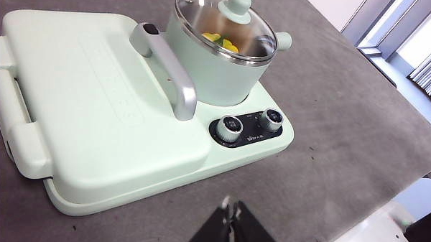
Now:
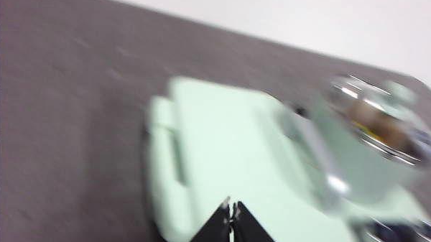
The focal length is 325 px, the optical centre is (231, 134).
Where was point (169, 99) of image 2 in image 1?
[6, 38]
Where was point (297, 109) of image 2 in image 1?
[148, 29]
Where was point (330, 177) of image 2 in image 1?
[183, 90]
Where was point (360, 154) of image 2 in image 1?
[213, 64]
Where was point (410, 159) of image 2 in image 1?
[254, 62]
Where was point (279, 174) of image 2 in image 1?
[139, 96]
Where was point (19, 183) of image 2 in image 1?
out of view
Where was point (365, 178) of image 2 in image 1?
[222, 85]
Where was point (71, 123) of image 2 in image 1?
out of view
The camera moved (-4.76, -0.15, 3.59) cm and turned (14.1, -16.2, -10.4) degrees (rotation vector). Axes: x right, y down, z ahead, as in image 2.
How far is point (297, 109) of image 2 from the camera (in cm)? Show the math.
In image 1: (148, 29)
Lens distortion: small
Corrected for the turn = (148, 29) rotated by (-14.1, 16.2, 10.4) degrees = (255, 110)
Shift in x = 255 - 297 = -42 px
Pixels from centre = 255 - 231 = 24 px
Depth = (focal length * move right - pixels from centre * move ahead) / shift = (325 * (-4.76) - 24 * 3.59) / (-42) = (-1547 - 86.16) / (-42) = -1633.16 / (-42) = 38.9 cm
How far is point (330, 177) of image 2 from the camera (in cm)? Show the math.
In image 1: (183, 90)
Lens distortion: small
Corrected for the turn = (183, 90) rotated by (-14.1, 16.2, 10.4) degrees = (277, 171)
Shift in x = 277 - 330 = -53 px
Pixels from centre = 277 - 231 = 46 px
Depth = (focal length * move right - pixels from centre * move ahead) / shift = (325 * (-4.76) - 46 * 3.59) / (-53) = (-1547 - 165.14) / (-53) = -1712.14 / (-53) = 32.3 cm
